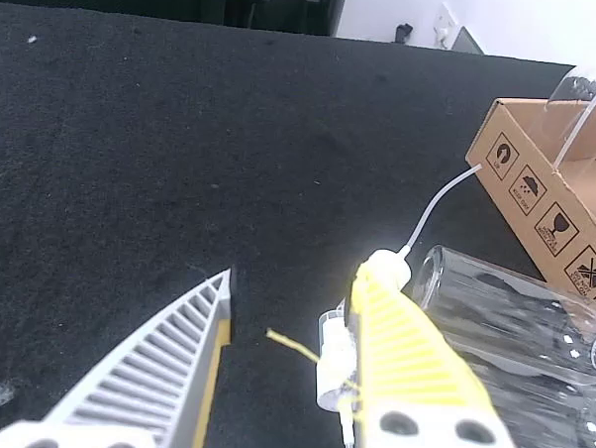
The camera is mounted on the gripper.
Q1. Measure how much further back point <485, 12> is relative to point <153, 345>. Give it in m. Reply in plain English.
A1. Around 1.163 m, I think.

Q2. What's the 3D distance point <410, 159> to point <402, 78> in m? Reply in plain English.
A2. Around 0.108 m, point to point.

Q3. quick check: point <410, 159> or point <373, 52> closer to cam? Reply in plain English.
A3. It's point <410, 159>.

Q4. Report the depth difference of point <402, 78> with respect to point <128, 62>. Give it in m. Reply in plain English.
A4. 0.059 m, approximately.

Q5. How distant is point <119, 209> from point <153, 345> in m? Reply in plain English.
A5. roughly 0.165 m

